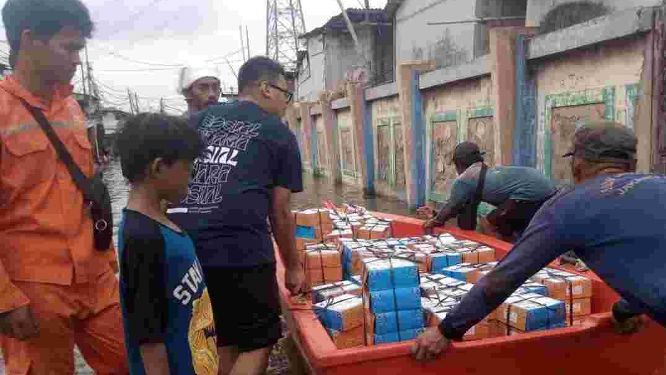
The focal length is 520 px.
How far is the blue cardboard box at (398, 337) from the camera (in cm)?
246.3
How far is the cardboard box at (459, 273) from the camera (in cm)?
321.3
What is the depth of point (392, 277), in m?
2.463
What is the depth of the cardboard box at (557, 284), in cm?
281.2
